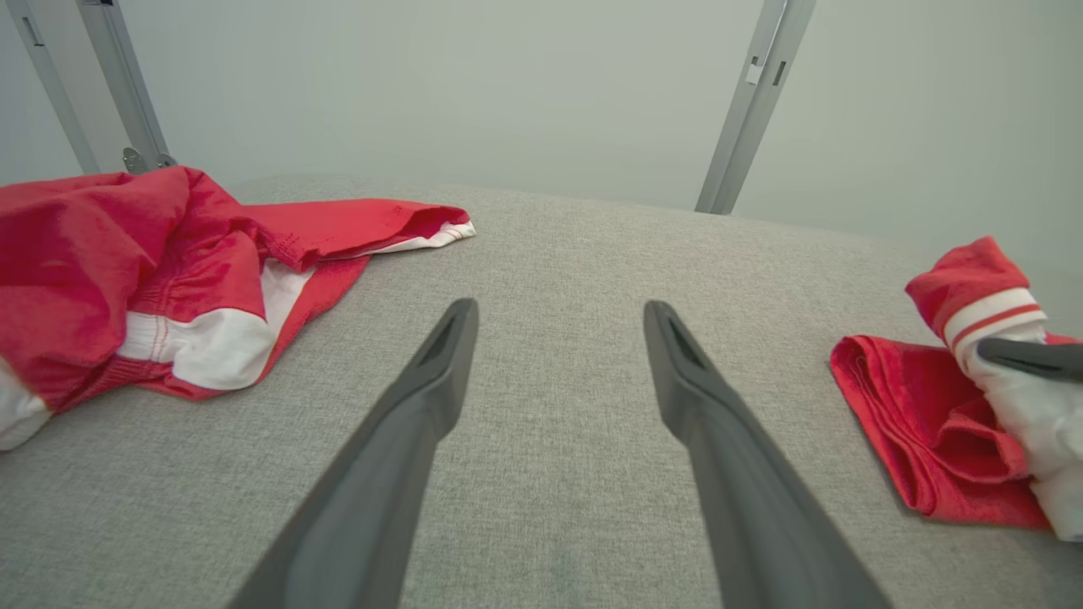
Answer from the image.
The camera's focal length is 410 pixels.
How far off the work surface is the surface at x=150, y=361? 1.7 centimetres
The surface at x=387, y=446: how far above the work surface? 11.5 centimetres
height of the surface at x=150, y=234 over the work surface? 6.0 centimetres
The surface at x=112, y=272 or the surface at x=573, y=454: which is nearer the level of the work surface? the surface at x=573, y=454
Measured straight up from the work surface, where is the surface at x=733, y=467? 12.0 centimetres
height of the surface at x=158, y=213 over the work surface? 6.6 centimetres
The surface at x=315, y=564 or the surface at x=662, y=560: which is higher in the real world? the surface at x=315, y=564
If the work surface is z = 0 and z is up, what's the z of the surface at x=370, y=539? 11.2 centimetres
